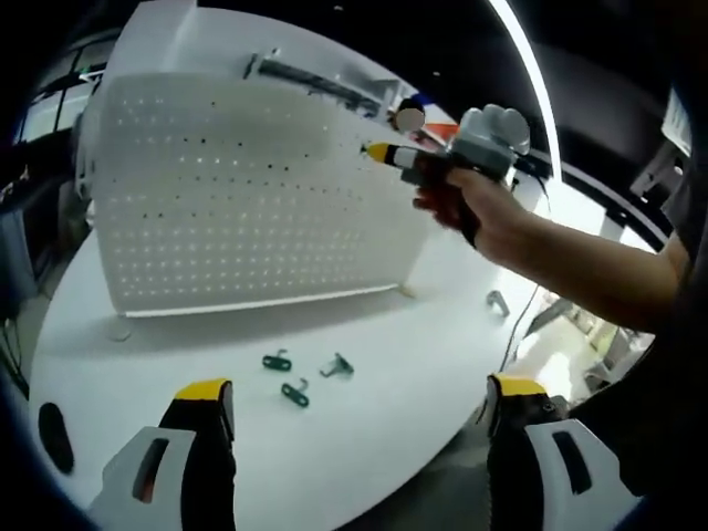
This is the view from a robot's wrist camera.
point 168,340 observed depth (mm): 267
nearer item, point 189,294 vs point 277,126: point 277,126
measured depth of point 240,193 (mm): 293
closer to viewer point 388,235 vs point 306,443: point 306,443
